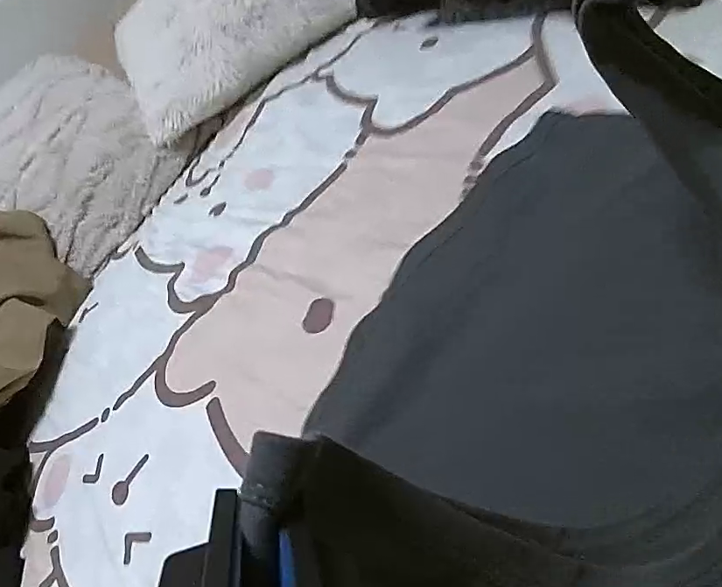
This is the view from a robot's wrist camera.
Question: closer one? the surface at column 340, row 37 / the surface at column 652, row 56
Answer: the surface at column 652, row 56

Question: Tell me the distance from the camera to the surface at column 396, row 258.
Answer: approx. 32.4 cm

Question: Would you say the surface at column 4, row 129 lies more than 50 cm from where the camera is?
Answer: yes

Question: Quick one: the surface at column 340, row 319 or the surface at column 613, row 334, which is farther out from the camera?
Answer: the surface at column 340, row 319

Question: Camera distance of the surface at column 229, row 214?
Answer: approx. 48.8 cm

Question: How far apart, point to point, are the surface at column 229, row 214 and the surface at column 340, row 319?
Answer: approx. 22.3 cm

